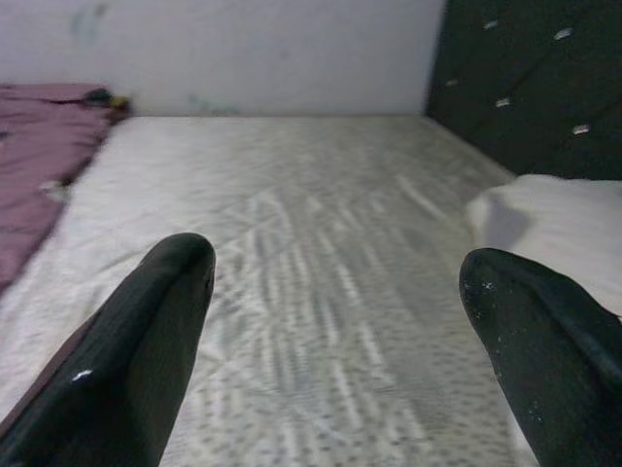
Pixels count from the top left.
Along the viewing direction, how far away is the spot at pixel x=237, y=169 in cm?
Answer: From where the picture was taken, the spot at pixel x=237, y=169 is about 98.2 cm away.
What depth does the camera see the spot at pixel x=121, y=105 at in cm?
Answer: The spot at pixel x=121, y=105 appears at a camera distance of 123.8 cm.
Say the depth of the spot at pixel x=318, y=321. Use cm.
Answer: Relative to the camera, the spot at pixel x=318, y=321 sits at a depth of 56.2 cm.
